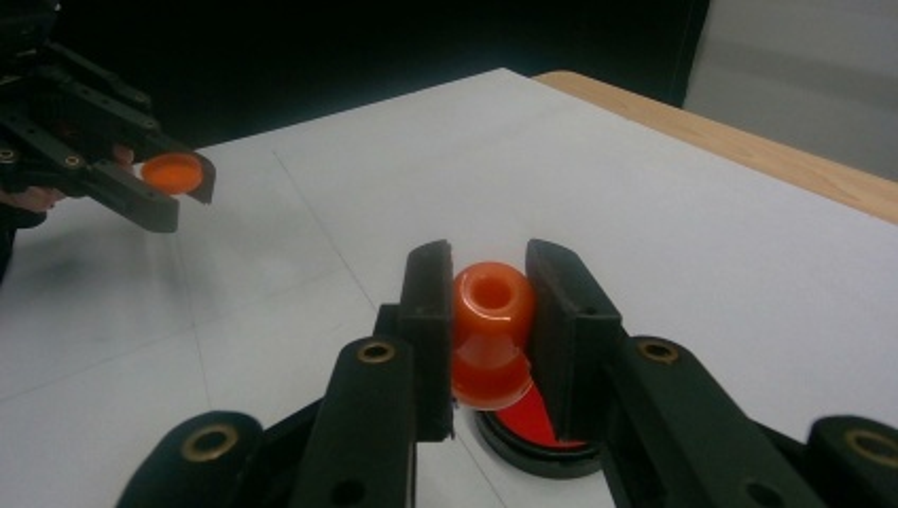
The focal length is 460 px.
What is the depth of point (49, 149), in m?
0.21
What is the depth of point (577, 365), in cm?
7.5
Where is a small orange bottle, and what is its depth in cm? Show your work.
Position in the image: (494, 301)
Edge pixels: (491, 409), (495, 263)
Size in pixels = sqrt((495 - 491)^2 + (409 - 263)^2) = 146 px
Physical size: about 3.1 cm
Depth = focal length * physical size / size in pixels = 460 * 3.1 / 146 = 9.8 cm
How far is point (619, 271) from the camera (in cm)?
26.7
